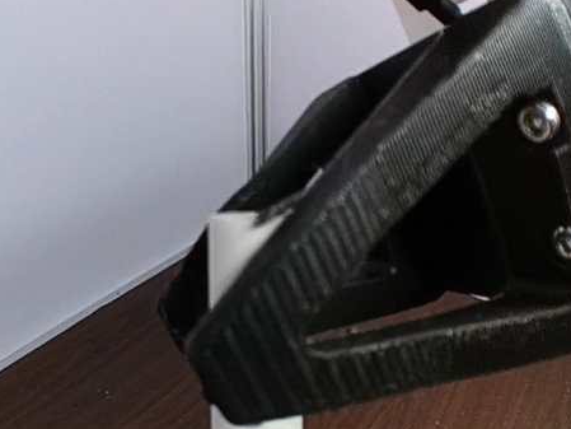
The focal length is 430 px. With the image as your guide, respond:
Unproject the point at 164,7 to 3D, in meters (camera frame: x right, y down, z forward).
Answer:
(-0.178, -0.321, 0.588)

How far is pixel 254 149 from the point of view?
848mm

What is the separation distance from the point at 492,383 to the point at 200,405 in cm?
36.5

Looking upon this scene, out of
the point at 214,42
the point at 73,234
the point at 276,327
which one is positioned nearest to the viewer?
the point at 276,327

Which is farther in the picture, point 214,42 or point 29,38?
point 214,42

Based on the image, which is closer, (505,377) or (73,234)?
(505,377)

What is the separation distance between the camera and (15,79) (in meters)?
0.431

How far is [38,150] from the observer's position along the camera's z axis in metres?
0.482

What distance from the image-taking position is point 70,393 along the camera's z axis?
0.437 metres

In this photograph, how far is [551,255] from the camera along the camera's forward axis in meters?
0.066

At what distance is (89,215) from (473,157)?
58.9 centimetres

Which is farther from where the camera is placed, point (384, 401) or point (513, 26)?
point (384, 401)

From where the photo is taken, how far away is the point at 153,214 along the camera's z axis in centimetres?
67.5

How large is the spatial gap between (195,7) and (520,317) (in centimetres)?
70.4

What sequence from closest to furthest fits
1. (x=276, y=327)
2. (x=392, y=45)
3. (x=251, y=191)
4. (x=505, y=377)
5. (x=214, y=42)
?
(x=276, y=327) → (x=251, y=191) → (x=505, y=377) → (x=392, y=45) → (x=214, y=42)

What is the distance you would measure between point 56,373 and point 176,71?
1.574ft

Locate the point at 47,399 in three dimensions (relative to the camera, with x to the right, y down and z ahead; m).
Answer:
(-0.284, 0.218, 0.424)

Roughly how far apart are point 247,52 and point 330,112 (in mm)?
726

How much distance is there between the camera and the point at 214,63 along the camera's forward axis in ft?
2.326

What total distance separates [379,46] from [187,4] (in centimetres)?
31.4

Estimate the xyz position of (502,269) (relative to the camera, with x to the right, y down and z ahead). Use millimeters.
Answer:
(43, 10, 78)

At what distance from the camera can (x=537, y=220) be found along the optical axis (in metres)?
0.066

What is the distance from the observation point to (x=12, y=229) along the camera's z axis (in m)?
0.471
